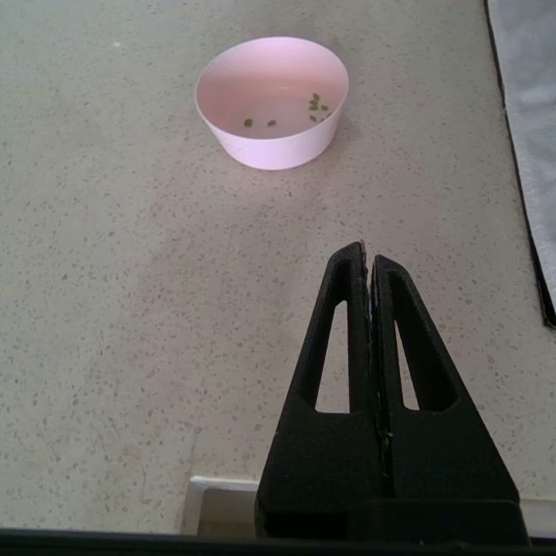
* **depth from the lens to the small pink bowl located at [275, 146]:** 14.8 in
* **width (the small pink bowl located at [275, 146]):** 4.8 in
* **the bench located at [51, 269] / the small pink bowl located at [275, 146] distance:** 7.5 in
